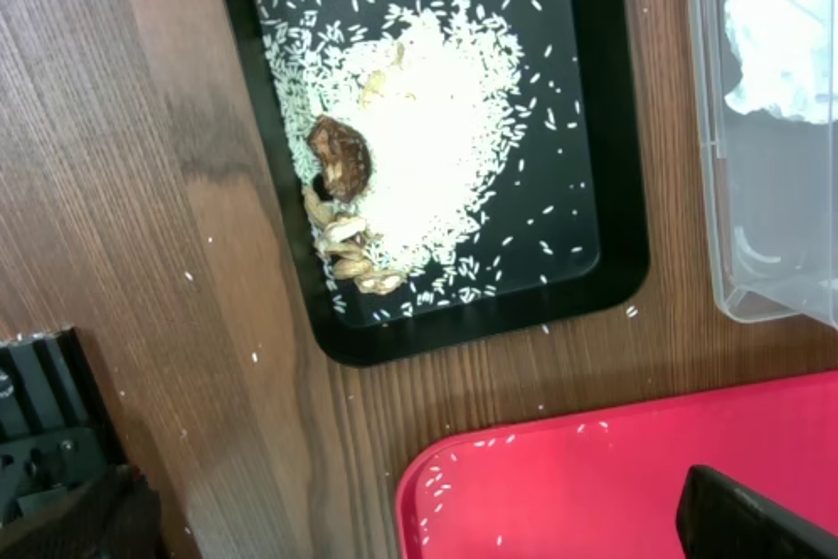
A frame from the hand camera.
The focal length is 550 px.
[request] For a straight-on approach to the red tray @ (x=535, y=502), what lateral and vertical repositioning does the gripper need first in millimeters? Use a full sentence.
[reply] Lining the jaws up with the red tray @ (x=535, y=502) requires a translation of 82 millimeters right and 221 millimeters down.
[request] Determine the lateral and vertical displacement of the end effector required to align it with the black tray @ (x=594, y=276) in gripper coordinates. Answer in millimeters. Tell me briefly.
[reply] Move 110 millimeters right and 64 millimeters down.
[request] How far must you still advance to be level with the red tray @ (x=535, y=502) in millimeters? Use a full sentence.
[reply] The gripper's remaining advance to be level with the red tray @ (x=535, y=502) is 209 millimeters.
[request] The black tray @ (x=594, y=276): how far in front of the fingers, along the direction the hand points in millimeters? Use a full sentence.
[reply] The approach-axis offset between the TCP and the black tray @ (x=594, y=276) is 241 millimeters.
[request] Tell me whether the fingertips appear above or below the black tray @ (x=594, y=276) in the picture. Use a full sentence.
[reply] In the picture, the fingertips are below the black tray @ (x=594, y=276).
